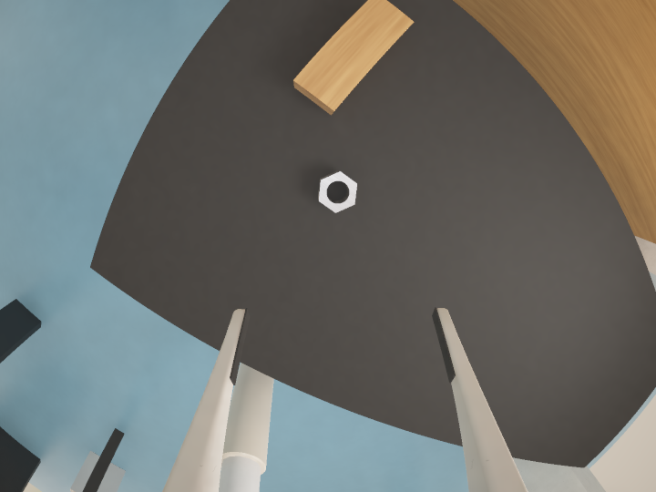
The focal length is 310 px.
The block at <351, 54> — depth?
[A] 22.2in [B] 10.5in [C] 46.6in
[B]

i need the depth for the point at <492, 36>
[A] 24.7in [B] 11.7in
[B]

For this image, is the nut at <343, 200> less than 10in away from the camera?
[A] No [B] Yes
[A]

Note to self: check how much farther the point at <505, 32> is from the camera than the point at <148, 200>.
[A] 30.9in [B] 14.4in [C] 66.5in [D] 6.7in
[D]

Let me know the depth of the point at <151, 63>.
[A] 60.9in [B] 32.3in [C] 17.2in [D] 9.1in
[B]

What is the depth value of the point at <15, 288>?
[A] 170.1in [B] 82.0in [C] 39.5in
[C]

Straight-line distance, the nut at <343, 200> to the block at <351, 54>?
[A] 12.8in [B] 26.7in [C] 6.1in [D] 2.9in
[C]

